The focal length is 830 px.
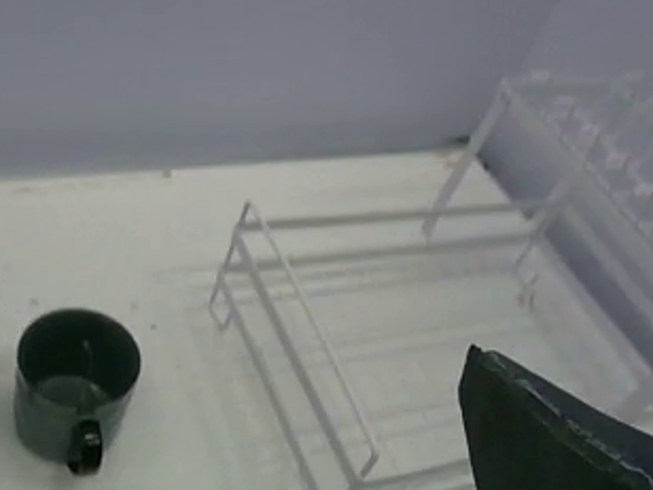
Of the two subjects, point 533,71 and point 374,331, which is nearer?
point 374,331

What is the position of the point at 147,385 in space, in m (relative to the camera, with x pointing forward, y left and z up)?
(0.691, 0.153, -0.119)

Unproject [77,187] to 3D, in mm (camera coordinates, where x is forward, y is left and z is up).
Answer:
(832, 256, 58)

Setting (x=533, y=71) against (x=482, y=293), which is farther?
(x=533, y=71)

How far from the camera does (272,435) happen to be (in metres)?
0.700

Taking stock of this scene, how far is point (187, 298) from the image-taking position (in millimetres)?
777

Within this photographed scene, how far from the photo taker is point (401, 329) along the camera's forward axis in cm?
84.5

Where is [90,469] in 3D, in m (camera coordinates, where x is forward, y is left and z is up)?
(0.558, 0.165, -0.156)

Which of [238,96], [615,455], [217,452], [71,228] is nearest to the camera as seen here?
[615,455]

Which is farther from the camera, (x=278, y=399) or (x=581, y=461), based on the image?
(x=278, y=399)

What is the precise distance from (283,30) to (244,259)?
0.303 m

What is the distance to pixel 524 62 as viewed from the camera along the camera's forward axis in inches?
43.98

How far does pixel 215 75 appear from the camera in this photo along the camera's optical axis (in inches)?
34.81

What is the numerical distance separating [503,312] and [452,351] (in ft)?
0.335

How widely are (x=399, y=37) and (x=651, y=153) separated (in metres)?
0.315

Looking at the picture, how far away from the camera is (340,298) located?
0.848 meters

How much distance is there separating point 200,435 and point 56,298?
183 mm

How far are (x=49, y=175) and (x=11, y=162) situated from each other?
0.047 meters

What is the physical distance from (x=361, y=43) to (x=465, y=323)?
336 mm

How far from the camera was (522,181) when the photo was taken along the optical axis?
3.723 feet

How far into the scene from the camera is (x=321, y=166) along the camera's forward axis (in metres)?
0.996

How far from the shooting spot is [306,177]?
0.972m

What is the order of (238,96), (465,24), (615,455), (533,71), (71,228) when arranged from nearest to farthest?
(615,455), (71,228), (238,96), (465,24), (533,71)
